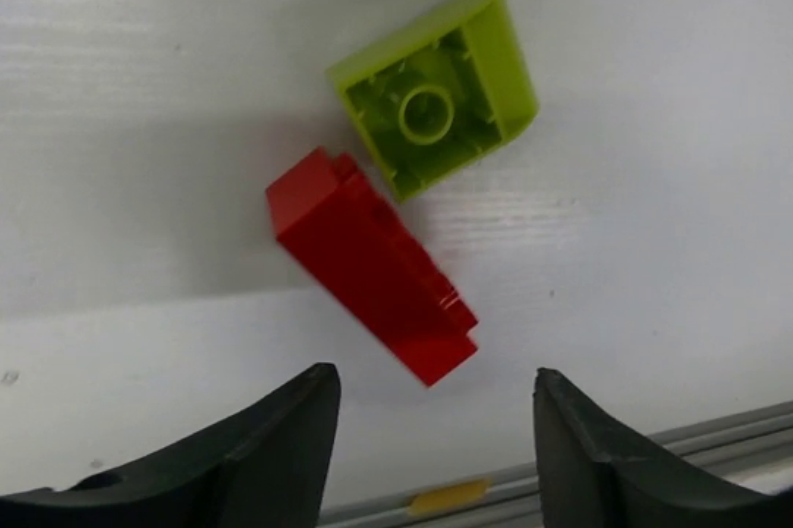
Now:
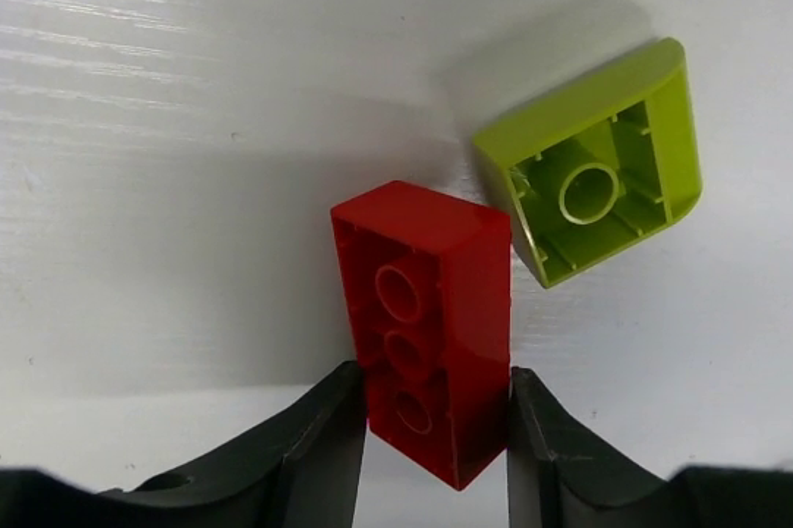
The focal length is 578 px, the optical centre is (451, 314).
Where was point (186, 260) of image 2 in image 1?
[153, 169]
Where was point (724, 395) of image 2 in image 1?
[675, 271]
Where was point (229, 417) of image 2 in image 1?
[214, 321]
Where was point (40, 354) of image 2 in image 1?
[38, 270]
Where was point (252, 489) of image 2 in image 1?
on the gripper
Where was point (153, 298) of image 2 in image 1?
[129, 209]
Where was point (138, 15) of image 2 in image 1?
out of view
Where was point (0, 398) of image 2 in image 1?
[9, 315]
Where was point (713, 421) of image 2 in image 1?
[669, 299]
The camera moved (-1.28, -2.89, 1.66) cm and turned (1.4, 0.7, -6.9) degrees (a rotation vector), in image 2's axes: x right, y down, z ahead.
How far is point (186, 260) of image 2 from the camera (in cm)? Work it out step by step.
Match in image 1: (153, 169)
Lens distortion: small
Without the rotation = (153, 169) rotated by (-1.4, -0.7, 6.9) degrees = (165, 148)
Shift in y = 148 - 260 = -112 px
Pixels from centre = 148 - 314 = -166 px
Depth = (focal length * move down - pixels from centre * move ahead) / shift = (578 * (-2.89) - (-166) * 1.66) / (-112) = (-1670.42 - (-275.56)) / (-112) = -1394.86 / (-112) = 12.5 cm
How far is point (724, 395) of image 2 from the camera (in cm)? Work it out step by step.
Match in image 1: (675, 271)
Lens distortion: small
Without the rotation = (675, 271) rotated by (-1.4, -0.7, 6.9) degrees = (669, 312)
Shift in y = 312 - 395 = -83 px
Pixels from centre = 312 - 314 = -2 px
Depth = (focal length * move down - pixels from centre * move ahead) / shift = (578 * (-2.89) - (-2) * 1.66) / (-83) = (-1670.42 - (-3.32)) / (-83) = -1667.1 / (-83) = 20.1 cm
